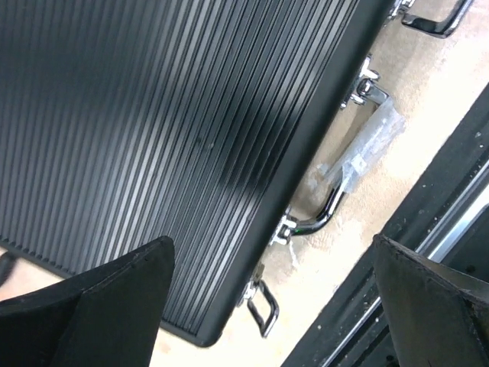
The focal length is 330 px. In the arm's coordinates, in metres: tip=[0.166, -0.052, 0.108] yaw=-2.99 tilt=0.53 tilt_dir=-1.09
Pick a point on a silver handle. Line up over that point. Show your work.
Silver handle: pixel (325, 212)
Where the gripper would land: (289, 205)
Gap right in the image: about 0.020 m
Gap up in the image: about -0.020 m
Image right, in the arm's axes = (cos(yaw), sin(yaw)) = (cos(-2.99), sin(-2.99)) = (-0.989, -0.151)
Image up, in the arm's axes = (-sin(yaw), cos(yaw)) = (0.151, -0.989)
Move = gap right * image right + gap up * image up = 0.020 * (-0.989, -0.151) + (-0.020) * (0.151, -0.989) = (-0.023, 0.017) m
Target = tip + move = (0.166, -0.052) + (-0.023, 0.017) = (0.143, -0.035) m
Length of the move = sqrt((-0.023)^2 + 0.017^2) = 0.029 m
Already lined up (within 0.02 m)? 0.029 >= 0.02, so no
